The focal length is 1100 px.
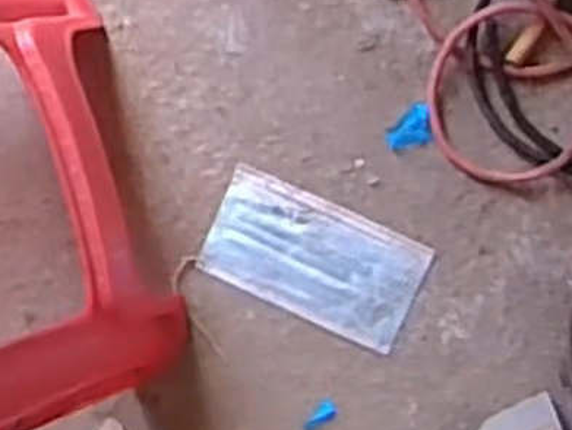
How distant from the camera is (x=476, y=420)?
89.5 centimetres

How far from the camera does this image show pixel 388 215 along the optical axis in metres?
0.894

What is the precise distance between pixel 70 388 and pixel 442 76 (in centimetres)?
37.0

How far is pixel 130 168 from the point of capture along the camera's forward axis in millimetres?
916

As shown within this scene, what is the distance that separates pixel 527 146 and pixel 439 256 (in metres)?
0.111

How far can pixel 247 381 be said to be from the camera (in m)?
0.915

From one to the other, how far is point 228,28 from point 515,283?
309mm

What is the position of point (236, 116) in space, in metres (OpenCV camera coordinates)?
(-0.040, -0.080, 0.897)

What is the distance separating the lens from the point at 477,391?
89.1cm

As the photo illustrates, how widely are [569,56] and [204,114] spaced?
293mm

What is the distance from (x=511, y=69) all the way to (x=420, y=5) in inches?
3.46

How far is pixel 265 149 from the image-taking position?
0.893m

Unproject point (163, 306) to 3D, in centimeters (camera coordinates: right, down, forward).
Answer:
(-9.9, 7.4, 88.7)

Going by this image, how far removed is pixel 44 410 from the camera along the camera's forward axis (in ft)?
2.529

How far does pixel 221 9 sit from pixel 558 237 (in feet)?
1.067

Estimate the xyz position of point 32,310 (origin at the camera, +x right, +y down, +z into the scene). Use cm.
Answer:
(-21.6, 8.2, 94.0)

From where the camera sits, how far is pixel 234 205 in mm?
902

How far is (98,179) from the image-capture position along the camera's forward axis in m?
0.805
